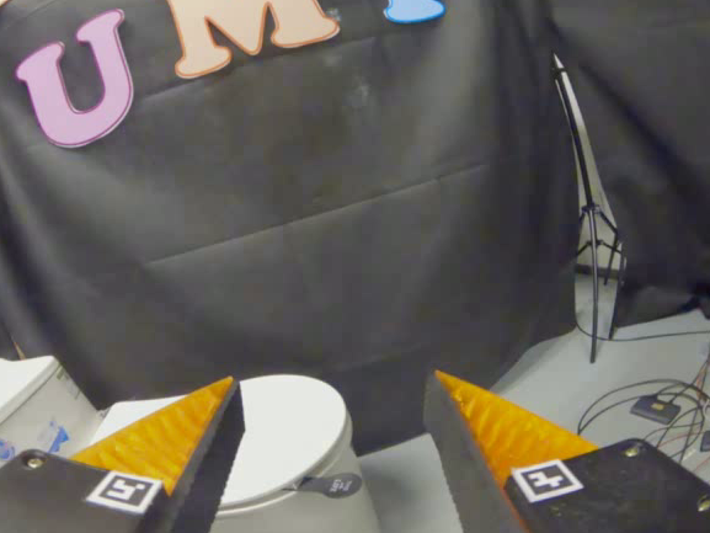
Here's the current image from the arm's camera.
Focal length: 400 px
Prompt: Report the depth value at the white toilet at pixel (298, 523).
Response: Roughly 43.7 centimetres.

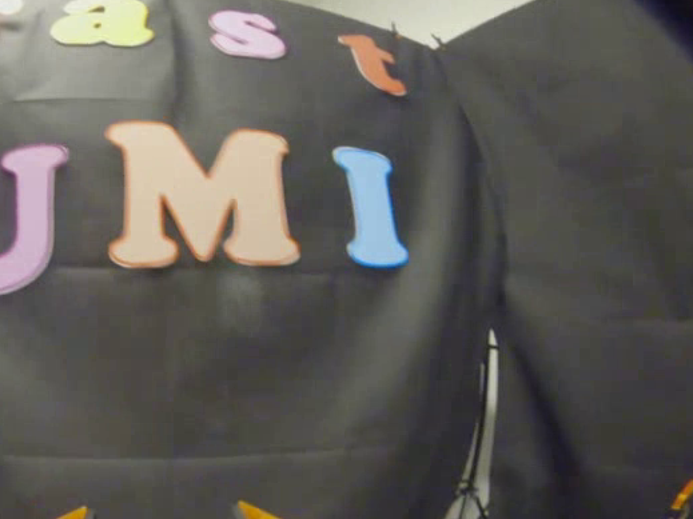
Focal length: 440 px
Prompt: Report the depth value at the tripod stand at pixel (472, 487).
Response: Roughly 104.0 centimetres.

